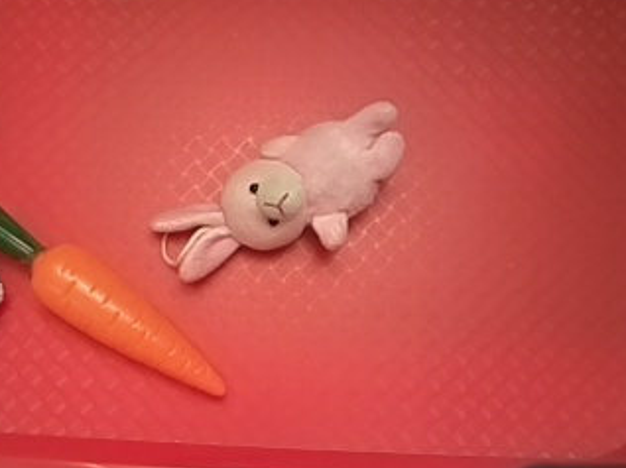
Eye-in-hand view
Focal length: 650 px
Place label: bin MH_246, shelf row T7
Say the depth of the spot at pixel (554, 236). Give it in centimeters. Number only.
31.9

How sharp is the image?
The image is slightly soft and grainy, but the main objects are still clear.

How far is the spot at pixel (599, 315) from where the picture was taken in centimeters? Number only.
31.4

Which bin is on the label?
The bin on the label is MH_246.

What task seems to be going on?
Possibly picking up toys

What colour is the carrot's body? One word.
Orange

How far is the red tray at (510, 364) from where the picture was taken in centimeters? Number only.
30.5

